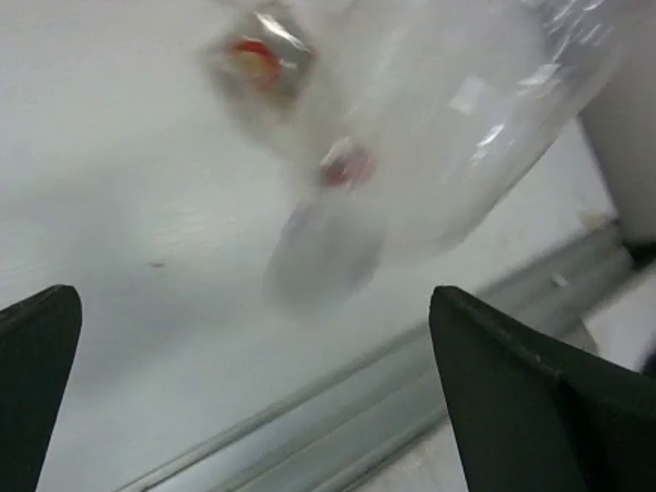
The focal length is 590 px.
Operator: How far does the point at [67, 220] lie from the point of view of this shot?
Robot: Roughly 0.340 metres from the viewpoint.
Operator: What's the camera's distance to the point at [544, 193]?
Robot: Roughly 0.619 metres.
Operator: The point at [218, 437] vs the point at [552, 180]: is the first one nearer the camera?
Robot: Yes
